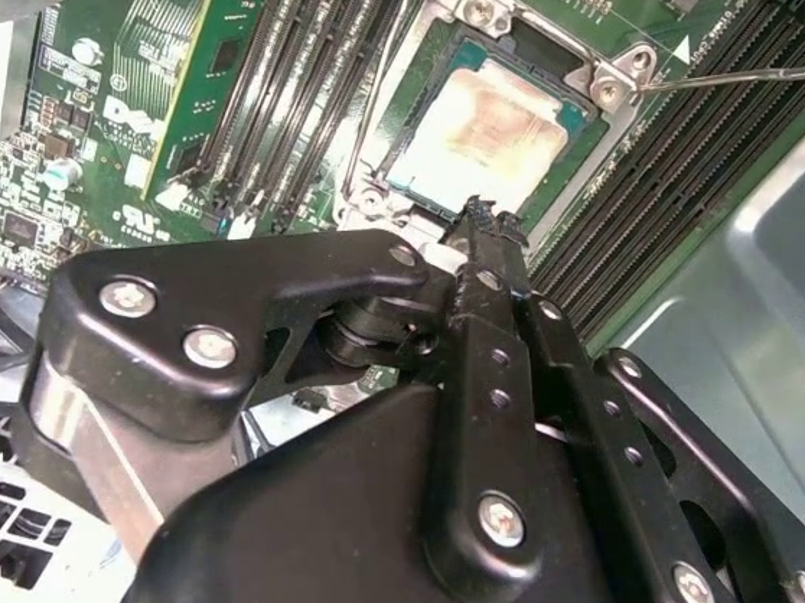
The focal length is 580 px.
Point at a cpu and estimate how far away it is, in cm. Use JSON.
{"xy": [482, 133], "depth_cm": 17.9}
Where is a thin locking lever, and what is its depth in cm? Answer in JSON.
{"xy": [763, 71], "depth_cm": 17.0}
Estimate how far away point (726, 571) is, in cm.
9.1
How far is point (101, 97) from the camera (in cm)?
18.2
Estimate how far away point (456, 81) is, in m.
0.171
